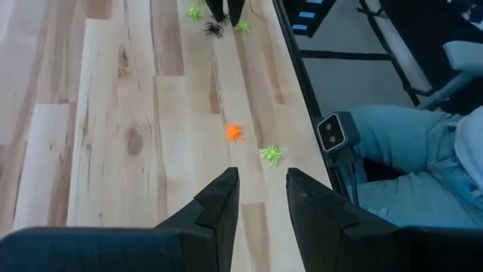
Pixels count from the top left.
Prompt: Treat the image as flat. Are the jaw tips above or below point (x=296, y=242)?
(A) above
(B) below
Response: (A) above

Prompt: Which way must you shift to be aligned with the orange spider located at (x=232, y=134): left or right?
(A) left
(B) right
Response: (A) left

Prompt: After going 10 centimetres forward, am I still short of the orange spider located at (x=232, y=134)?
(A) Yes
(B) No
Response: (A) Yes

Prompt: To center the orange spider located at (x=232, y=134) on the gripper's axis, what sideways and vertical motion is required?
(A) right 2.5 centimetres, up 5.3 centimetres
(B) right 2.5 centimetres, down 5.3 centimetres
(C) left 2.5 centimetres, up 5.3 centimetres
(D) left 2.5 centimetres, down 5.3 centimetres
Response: (D) left 2.5 centimetres, down 5.3 centimetres

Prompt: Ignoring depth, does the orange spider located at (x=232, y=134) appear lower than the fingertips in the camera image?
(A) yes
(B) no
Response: (B) no

